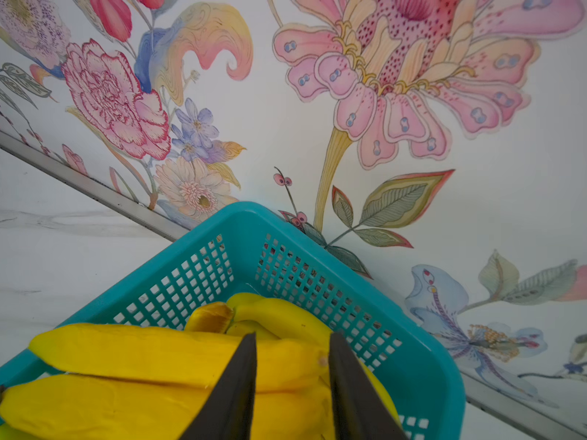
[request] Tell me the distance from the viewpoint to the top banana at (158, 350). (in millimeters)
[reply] 162
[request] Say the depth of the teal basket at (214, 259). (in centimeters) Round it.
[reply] 27
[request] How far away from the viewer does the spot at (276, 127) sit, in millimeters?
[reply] 212
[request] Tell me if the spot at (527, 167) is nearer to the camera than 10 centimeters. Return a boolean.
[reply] false
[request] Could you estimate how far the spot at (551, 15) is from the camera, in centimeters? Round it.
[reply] 11
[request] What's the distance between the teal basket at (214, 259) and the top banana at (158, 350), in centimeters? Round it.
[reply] 12
